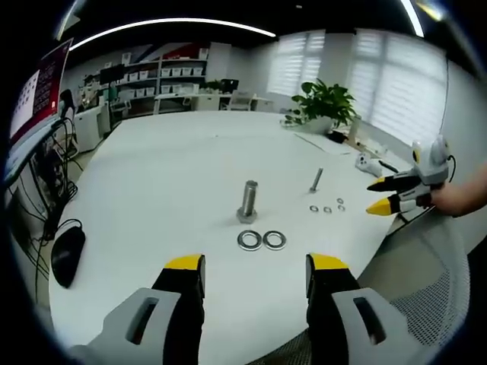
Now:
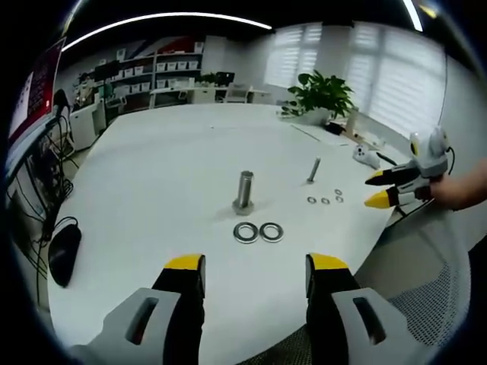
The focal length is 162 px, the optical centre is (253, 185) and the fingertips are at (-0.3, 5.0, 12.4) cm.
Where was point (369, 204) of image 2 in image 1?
[371, 212]
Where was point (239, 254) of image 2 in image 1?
[242, 261]
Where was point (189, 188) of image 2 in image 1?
[193, 196]
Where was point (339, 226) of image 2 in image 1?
[341, 234]
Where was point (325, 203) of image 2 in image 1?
[327, 212]
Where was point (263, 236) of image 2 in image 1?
[266, 243]
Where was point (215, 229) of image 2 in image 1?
[219, 236]
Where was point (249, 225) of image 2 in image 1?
[253, 233]
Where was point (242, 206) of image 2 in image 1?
[246, 214]
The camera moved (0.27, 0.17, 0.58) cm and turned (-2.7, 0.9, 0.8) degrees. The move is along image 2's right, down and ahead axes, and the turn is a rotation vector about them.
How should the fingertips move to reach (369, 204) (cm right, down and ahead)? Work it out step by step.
Match in image 1: (371, 212)
Lens distortion: too large to triangulate
Depth: about 22.8 cm
Right of the camera: about 20.4 cm
Down from the camera: about 3.5 cm
From the fingertips = (right, down, depth) - fingertips = (20.4, 3.5, 22.8) - (-0.3, 5.0, 12.4) = (20.7, -1.5, 10.4) cm
Between the fingers? no
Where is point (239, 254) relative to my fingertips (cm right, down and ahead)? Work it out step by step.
Match in image 1: (242, 261)
Lens distortion: small
With the camera's turn undone = (242, 261) rotated by (2.7, -0.9, -0.8) degrees = (241, 252)
Disparity in x = 241 - 239 = 2 px, too small to triangulate
Depth: about 19.3 cm
Right of the camera: about -1.8 cm
Down from the camera: about 8.9 cm
From the fingertips = (right, down, depth) - fingertips = (-1.8, 8.9, 19.3) - (-0.3, 5.0, 12.4) = (-1.5, 3.9, 6.9) cm
Between the fingers? no
